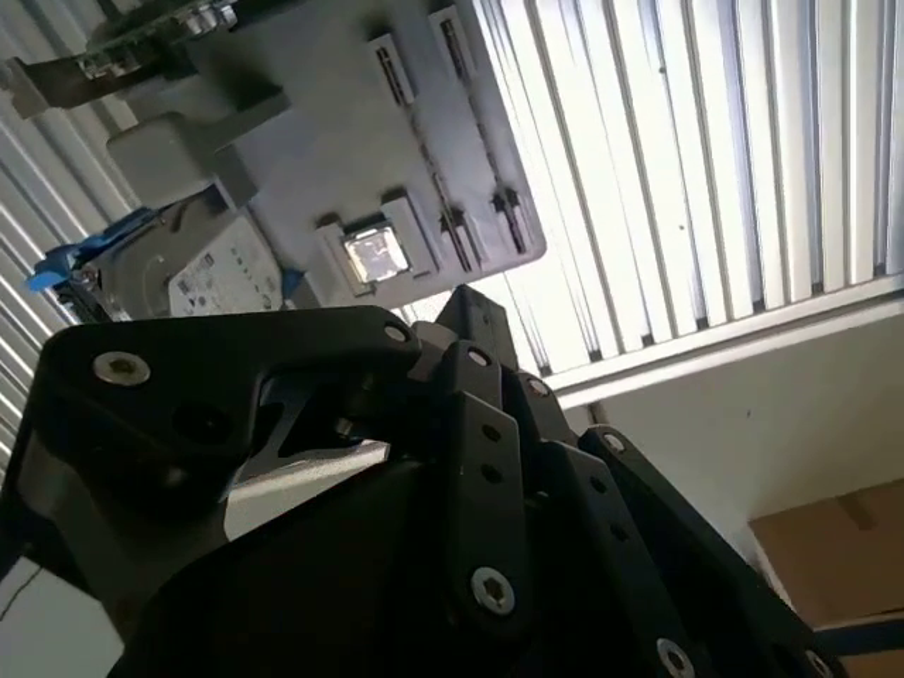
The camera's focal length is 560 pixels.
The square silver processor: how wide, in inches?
1.4 in
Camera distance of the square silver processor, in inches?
14.1 in
